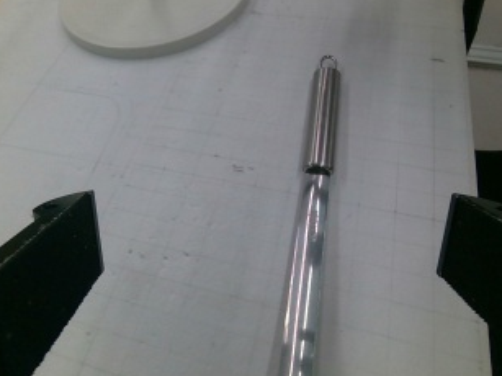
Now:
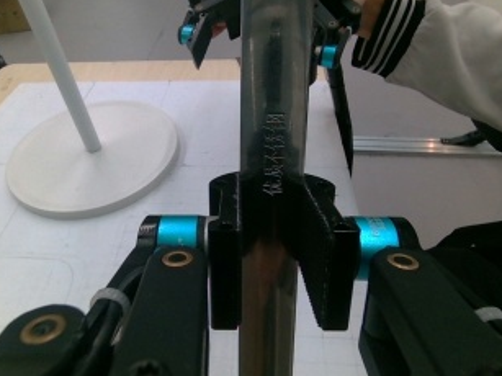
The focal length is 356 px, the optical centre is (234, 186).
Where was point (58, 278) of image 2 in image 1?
[104, 115]
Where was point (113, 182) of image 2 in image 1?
[171, 22]
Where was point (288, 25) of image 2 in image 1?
out of view
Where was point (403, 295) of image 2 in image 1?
on the gripper
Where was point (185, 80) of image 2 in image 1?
out of view
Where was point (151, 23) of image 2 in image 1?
out of view
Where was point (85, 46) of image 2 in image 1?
out of view
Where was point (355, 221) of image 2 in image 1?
on the gripper
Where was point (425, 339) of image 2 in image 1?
on the gripper
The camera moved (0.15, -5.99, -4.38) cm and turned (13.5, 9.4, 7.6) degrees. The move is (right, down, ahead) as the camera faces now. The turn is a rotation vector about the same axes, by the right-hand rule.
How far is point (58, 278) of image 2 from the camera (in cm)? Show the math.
Match in image 1: (104, 115)
Lens distortion: small
Corrected for the turn = (104, 115) rotated by (-13.5, -9.4, -7.6) degrees = (32, 220)
Shift in y = 220 - 278 = -58 px
Pixels from centre = 220 - 186 = 34 px
Depth = (focal length × move down - pixels from centre × move ahead) / shift = (356 × (-5.99) - 34 × (-4.38)) / (-58) = (-2132.44 - (-148.92)) / (-58) = -1983.52 / (-58) = 34.2 cm
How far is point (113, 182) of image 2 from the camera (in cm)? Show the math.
Match in image 1: (171, 22)
Lens distortion: small
Corrected for the turn = (171, 22) rotated by (-13.5, -9.4, -7.6) degrees = (100, 123)
Shift in y = 123 - 182 = -59 px
Pixels from centre = 123 - 186 = -63 px
Depth = (focal length × move down - pixels from centre × move ahead) / shift = (356 × (-5.99) - (-63) × (-4.38)) / (-59) = (-2132.44 - 275.94) / (-59) = -2408.38 / (-59) = 40.8 cm
